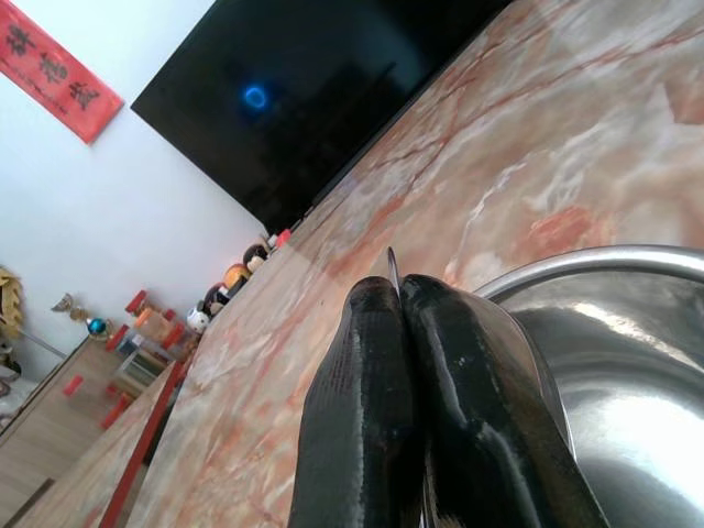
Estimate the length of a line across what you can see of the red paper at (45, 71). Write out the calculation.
True size ~ 19.0 cm
Opposite edges: (27, 92), (65, 49)
Apparent size = sqrt((65 - 27)**2 + (92 - 49)**2) = 57 px
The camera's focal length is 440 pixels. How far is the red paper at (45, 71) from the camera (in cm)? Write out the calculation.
Depth = focal length * true size / apparent size = 440 * 19.0 / 57 = 146.7 cm
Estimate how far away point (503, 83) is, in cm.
52.4
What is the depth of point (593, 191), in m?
0.265
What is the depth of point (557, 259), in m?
0.180
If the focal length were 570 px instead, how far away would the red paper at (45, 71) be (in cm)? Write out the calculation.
Depth = focal length * true size / apparent size = 570 * 19.0 / 57 = 190.0 cm
